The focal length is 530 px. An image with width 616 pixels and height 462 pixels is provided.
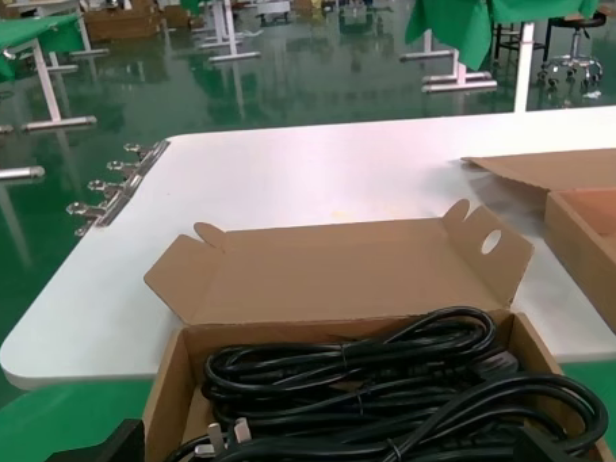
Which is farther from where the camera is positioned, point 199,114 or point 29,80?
point 29,80

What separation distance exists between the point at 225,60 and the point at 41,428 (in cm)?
579.9

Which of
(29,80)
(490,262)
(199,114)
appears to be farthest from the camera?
(29,80)

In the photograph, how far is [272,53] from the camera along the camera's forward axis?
19.394 ft

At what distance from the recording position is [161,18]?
6.727 metres

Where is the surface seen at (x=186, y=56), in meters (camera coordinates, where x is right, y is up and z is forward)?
(-1.428, 2.047, 6.190)

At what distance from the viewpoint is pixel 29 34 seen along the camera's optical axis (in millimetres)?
3044

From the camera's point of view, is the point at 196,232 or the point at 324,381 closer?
the point at 324,381

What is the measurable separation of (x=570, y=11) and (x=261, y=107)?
2216 mm

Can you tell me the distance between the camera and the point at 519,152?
75.9cm

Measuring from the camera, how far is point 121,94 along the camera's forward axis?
16.039ft

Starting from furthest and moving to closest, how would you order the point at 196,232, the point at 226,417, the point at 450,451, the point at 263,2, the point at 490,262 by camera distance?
the point at 263,2 > the point at 196,232 > the point at 490,262 > the point at 226,417 > the point at 450,451

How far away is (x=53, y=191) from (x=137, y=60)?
12.031 feet

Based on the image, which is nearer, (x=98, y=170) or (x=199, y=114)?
(x=98, y=170)

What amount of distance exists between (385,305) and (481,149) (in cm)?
45.9

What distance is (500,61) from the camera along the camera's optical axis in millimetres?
4836

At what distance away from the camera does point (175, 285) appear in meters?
0.435

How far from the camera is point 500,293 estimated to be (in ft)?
1.314

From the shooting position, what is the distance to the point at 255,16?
6.971 meters

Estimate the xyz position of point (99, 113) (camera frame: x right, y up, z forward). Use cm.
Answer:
(-173.6, 98.1, 438.8)

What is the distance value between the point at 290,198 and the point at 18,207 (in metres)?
2.638

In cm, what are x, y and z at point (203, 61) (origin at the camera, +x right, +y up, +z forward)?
(-114.6, 186.1, 581.3)

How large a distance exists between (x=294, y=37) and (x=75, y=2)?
8.299 feet
